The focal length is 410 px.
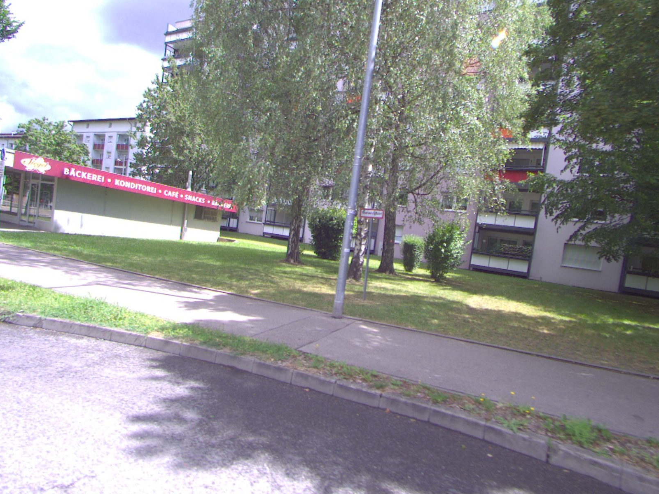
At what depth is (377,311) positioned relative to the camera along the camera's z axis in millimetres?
8203

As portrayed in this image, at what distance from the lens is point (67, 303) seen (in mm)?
5756

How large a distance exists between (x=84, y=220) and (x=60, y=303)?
18032 millimetres

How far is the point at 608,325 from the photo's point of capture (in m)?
10.4

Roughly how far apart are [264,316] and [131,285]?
132 inches

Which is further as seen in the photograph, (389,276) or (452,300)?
(389,276)

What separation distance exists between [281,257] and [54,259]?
34.5ft

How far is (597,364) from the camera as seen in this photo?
5.98 m

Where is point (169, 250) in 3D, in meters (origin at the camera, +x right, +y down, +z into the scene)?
(-6.63, 0.13, 16.91)

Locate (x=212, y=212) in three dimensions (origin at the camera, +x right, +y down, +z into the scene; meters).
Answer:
(-8.29, -2.33, 28.97)

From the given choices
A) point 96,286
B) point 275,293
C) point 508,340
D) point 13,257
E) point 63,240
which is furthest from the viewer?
point 63,240

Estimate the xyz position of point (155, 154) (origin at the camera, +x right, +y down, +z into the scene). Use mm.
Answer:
(-15745, -8040, 36952)

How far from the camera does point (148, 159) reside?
1340 inches

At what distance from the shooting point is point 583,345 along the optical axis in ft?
24.3

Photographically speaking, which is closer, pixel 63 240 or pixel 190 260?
pixel 190 260

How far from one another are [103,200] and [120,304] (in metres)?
18.3

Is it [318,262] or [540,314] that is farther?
[318,262]

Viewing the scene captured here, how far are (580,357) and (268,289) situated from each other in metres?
6.36

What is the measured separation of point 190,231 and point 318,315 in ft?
72.0

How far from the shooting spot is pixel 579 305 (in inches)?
566

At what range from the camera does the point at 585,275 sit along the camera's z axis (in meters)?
24.8

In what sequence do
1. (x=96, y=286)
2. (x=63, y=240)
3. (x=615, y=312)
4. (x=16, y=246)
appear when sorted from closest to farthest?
(x=96, y=286)
(x=16, y=246)
(x=615, y=312)
(x=63, y=240)

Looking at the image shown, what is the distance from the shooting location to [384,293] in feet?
36.8
